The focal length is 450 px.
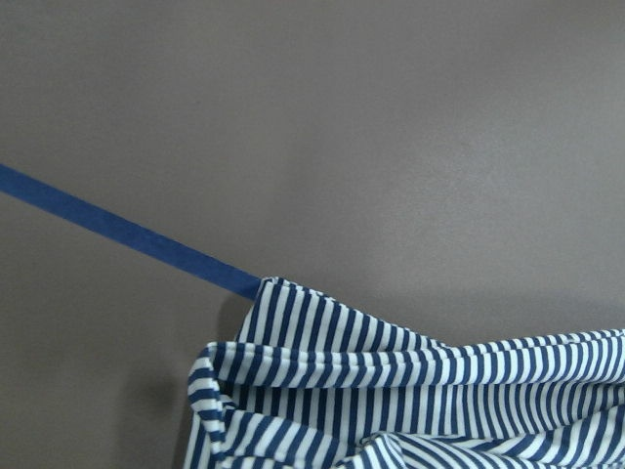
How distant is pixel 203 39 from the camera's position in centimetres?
21.0

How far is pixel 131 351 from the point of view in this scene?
182mm

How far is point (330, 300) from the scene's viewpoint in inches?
7.68

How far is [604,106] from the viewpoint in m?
0.258

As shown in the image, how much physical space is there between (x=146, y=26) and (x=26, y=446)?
0.589 ft

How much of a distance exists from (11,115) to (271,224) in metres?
0.116

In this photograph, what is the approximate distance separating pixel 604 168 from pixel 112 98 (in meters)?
0.253

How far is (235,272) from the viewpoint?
0.644 ft

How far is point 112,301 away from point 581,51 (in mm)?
282

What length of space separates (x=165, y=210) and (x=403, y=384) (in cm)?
12.4

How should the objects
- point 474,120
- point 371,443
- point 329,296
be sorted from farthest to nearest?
1. point 474,120
2. point 329,296
3. point 371,443

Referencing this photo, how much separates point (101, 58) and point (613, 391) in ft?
0.925

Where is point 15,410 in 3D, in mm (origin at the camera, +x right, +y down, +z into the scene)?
(-111, 65, 169)

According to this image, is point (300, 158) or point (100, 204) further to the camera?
point (300, 158)

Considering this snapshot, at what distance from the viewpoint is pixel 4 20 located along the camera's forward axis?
19.1 centimetres

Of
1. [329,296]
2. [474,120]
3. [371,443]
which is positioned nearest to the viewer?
[371,443]

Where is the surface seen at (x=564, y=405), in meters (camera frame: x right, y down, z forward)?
(0.117, 0.079, 0.211)

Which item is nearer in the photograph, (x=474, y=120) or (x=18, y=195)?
(x=18, y=195)

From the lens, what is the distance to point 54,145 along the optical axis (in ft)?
0.615

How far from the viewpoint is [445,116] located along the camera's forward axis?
9.15 inches

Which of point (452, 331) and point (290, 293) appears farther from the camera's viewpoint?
point (452, 331)

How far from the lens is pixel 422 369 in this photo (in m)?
0.188

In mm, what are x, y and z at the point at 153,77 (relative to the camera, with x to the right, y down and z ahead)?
(-71, -71, 202)
